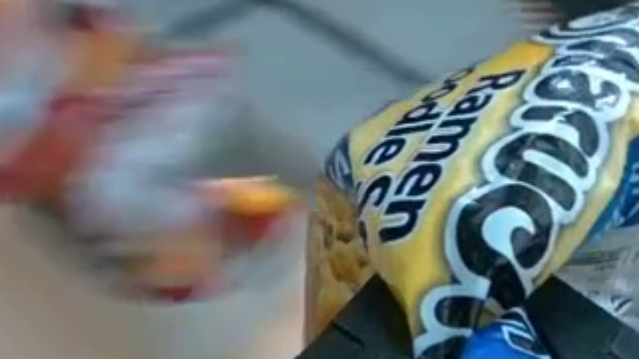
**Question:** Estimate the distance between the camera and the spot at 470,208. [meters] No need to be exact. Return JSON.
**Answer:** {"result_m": 0.08}

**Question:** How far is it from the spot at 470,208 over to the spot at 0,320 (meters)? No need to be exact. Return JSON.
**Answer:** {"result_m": 0.38}

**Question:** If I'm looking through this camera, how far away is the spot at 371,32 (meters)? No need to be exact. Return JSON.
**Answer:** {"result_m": 2.09}

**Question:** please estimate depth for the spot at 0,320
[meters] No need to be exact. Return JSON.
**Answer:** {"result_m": 0.39}

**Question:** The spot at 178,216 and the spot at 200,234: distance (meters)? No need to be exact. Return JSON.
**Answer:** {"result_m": 0.02}

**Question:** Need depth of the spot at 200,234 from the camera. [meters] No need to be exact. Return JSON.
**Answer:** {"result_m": 0.32}

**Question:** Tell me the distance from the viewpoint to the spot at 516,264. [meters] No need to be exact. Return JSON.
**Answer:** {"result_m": 0.07}

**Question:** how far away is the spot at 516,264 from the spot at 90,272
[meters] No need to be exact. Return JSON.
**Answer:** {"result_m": 0.38}

